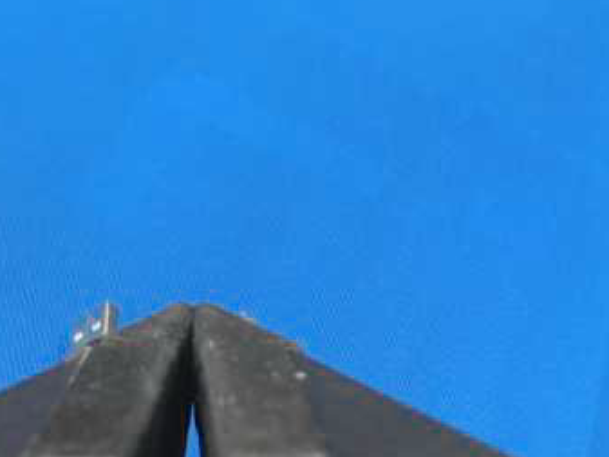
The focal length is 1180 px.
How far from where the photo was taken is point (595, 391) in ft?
1.025

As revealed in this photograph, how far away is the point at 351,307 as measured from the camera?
308 millimetres

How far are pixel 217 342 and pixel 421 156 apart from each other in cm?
23.5

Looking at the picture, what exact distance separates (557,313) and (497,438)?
0.051 m

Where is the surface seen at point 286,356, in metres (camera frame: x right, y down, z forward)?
(-0.002, 0.014, 0.125)

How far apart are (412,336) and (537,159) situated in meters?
0.094

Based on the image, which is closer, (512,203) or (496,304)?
(496,304)

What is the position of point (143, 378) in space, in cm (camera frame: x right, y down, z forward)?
(-1.6, 1.5, 11.8)

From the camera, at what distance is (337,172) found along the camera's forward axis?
0.344 meters

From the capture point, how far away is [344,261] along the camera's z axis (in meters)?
0.319

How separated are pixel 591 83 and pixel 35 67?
189mm

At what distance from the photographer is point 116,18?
14.35 inches

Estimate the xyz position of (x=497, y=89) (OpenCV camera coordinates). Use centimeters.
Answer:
(6.3, -4.5, 39.3)

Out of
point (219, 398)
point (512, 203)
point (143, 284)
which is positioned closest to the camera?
point (219, 398)

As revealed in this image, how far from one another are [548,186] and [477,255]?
4.4cm

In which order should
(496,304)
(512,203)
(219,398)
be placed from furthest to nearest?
(512,203), (496,304), (219,398)

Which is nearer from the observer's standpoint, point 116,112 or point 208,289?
point 208,289

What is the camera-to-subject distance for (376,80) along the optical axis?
37.9 centimetres

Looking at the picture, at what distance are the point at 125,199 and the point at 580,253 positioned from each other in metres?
0.134

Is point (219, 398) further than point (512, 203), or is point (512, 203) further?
point (512, 203)

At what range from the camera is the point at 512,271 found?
0.335 meters

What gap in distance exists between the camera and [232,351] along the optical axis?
12.7cm

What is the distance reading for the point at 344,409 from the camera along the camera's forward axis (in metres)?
0.107
